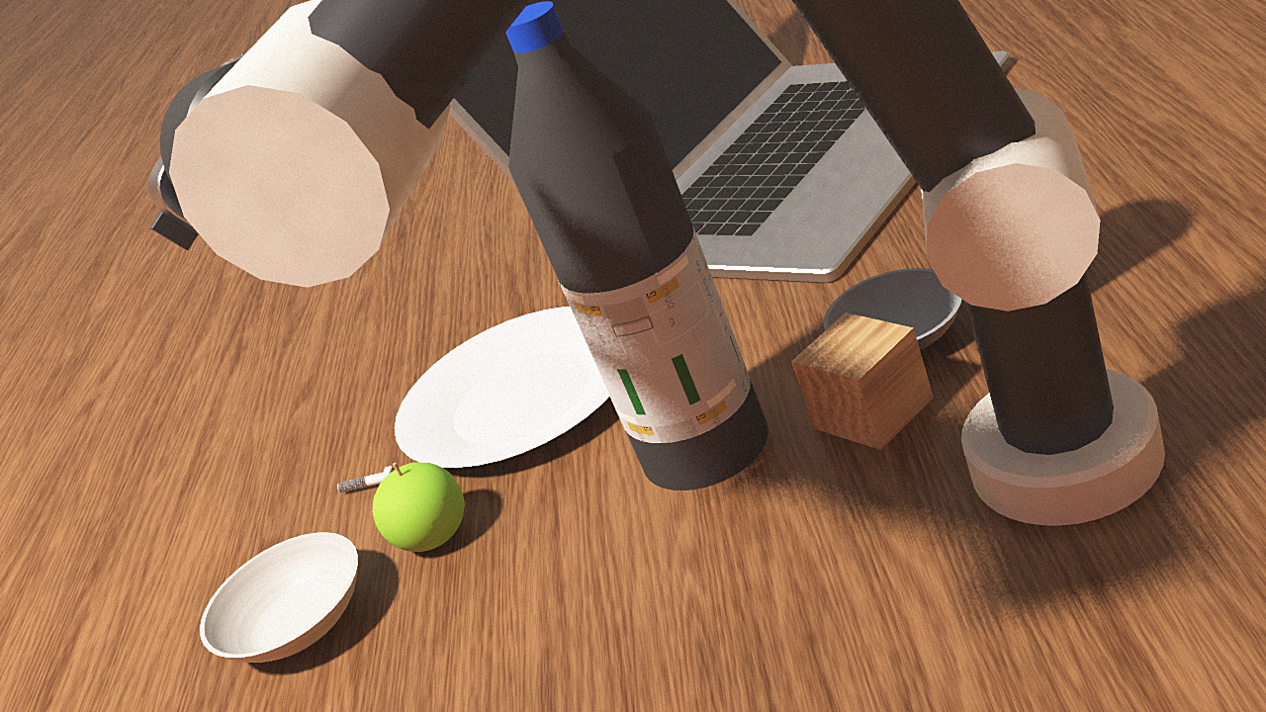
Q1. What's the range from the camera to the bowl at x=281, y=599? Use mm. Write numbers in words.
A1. Nine hundred five millimetres

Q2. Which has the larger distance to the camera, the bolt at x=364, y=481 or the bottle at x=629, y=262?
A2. The bolt

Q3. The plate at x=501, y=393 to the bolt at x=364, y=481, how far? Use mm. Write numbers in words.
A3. One hundred twenty-four millimetres

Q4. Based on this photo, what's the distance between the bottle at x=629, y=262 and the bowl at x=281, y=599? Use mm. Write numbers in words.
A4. Three hundred fifty-one millimetres

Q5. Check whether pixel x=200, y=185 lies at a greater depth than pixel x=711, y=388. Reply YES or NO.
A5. NO

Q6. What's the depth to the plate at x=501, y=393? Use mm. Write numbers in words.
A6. One thousand thirty millimetres

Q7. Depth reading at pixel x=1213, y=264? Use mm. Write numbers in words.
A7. Eight hundred fifty-seven millimetres

